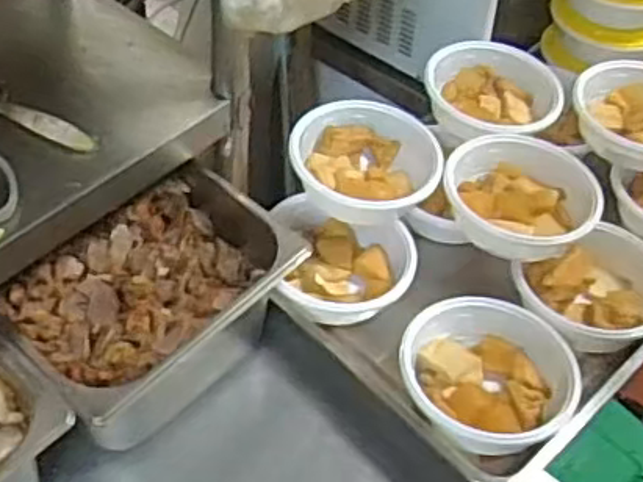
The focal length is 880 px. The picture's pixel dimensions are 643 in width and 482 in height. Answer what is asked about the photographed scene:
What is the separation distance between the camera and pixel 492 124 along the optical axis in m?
1.083

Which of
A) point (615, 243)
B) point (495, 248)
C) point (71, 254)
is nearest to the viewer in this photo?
point (71, 254)

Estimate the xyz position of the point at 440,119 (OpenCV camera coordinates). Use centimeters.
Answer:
(15.0, -15.5, 110.8)

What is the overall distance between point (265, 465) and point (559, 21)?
2.493ft

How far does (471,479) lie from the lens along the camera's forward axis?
82.3 centimetres

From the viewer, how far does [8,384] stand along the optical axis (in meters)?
0.755

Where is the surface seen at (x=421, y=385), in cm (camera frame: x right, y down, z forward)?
(9.7, 13.9, 87.0)

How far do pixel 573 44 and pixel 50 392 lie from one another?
87.5 centimetres

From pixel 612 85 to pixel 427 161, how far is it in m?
0.330

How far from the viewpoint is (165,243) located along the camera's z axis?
87.7 cm

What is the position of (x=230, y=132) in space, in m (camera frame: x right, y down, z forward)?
(-0.091, -0.110, 0.871)

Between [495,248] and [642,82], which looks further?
[642,82]

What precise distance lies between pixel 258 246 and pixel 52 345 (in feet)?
0.782

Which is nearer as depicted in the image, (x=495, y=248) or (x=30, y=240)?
(x=30, y=240)

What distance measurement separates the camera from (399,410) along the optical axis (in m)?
0.871

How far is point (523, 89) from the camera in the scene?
114.8 centimetres

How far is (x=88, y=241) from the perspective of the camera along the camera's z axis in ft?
2.778

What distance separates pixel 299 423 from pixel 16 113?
0.409 metres

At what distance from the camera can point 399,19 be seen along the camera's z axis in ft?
4.048

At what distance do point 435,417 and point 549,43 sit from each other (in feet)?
2.158

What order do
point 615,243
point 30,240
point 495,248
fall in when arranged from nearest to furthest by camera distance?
point 30,240
point 495,248
point 615,243

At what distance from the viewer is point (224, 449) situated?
35.13 inches

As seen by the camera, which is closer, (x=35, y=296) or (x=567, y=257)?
(x=35, y=296)
